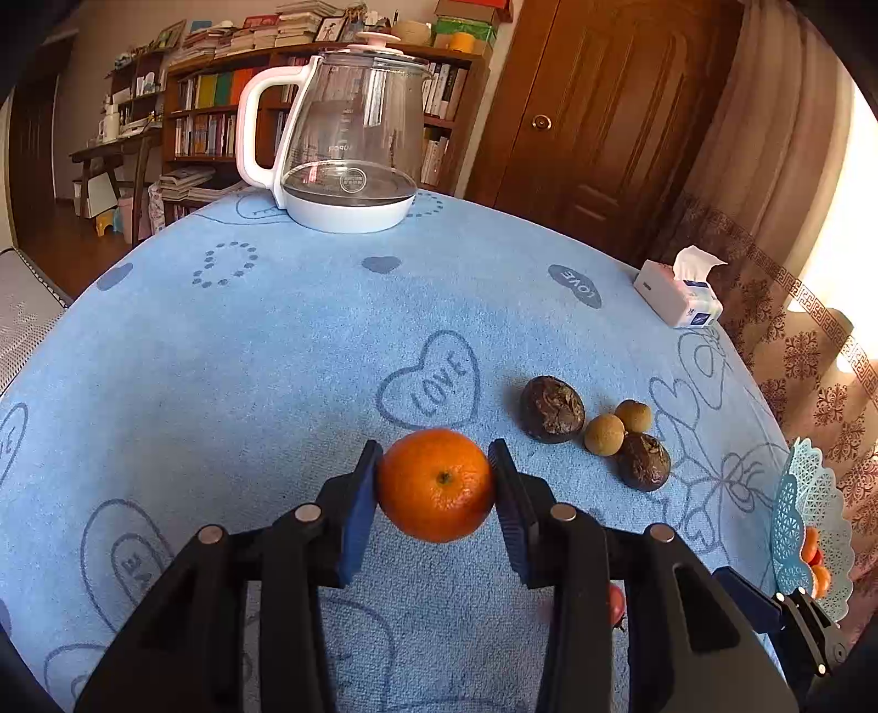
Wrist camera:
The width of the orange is thirty-seven millimetres.
